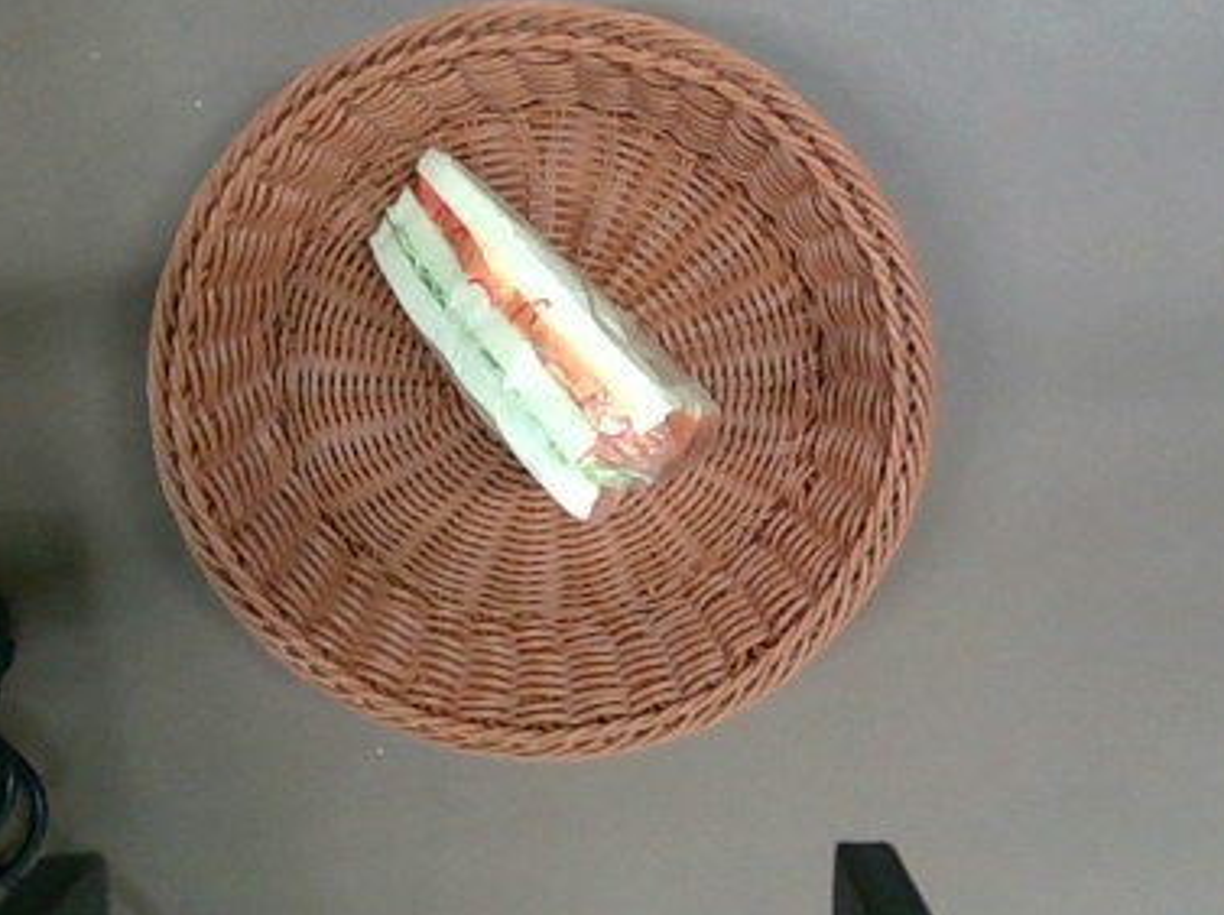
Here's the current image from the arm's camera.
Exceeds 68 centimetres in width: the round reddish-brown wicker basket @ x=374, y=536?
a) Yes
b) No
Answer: b) No
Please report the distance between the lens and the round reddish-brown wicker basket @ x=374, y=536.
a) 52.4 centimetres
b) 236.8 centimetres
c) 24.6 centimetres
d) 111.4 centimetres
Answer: a) 52.4 centimetres
